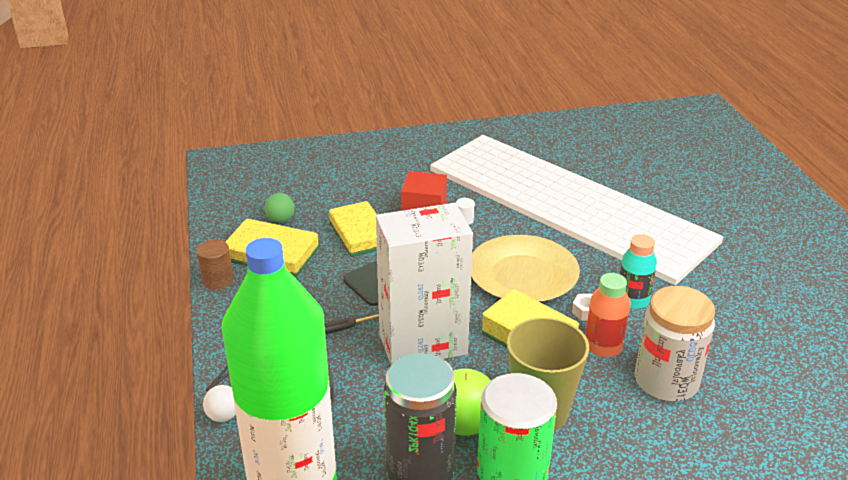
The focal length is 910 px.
Is the surface at (585, 184) at less than 2m from the camera? (yes/no)
Answer:
Yes.
Depth to the bottle seen at (639, 269), please.
Answer:
1.14m.
which one closer to camera, the plate seen at (524, 267) or the jar seen at (675, 343)?
Answer:
The jar.
Farther one, the surface at (376, 390) or the cylinder seen at (466, 209)?
Answer:
The cylinder seen at (466, 209).
does the surface at (825, 253) sit closer to the lens than the surface at (239, 383) does
(yes/no)
Answer:
No.
Work out how far the surface at (501, 350) is from the camera's viewpoint.
Answer:
1.11m.
What's the length of the vector from the plate seen at (524, 267) to the surface at (501, 350)?
Answer:
0.17m.
What's the distance to the surface at (532, 254) from the camera position?
Answer:
1.26m.
